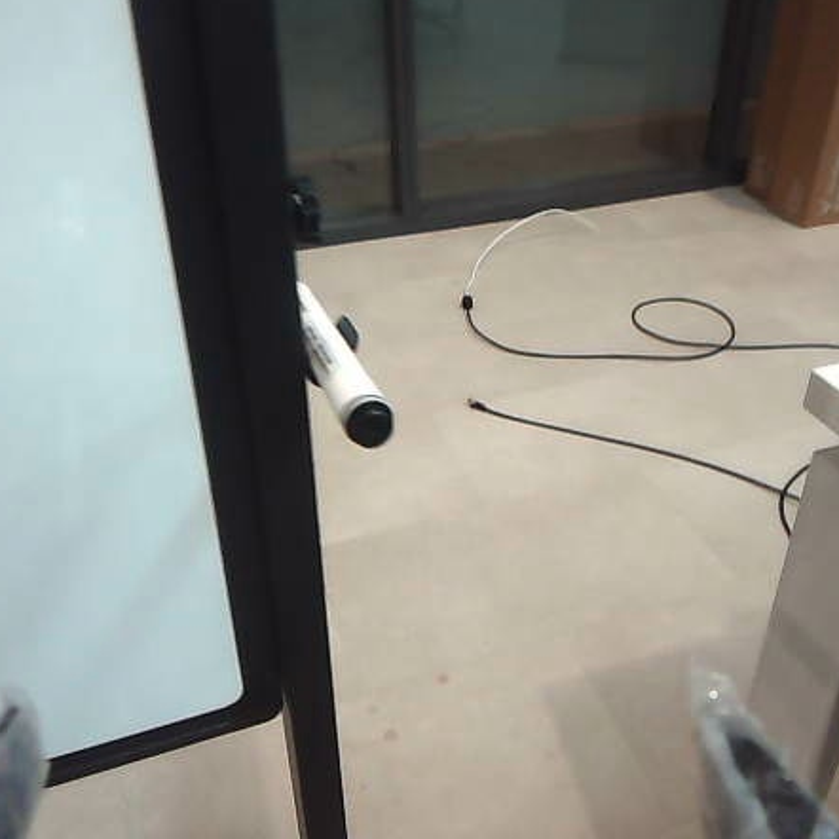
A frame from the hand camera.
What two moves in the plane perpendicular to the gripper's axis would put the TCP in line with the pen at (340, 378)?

In the gripper's frame, pointing the fingers straight at the pen at (340, 378) calls for a shift of 2.7 centimetres left and 5.8 centimetres down.

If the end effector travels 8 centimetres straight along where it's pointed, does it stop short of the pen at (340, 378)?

yes

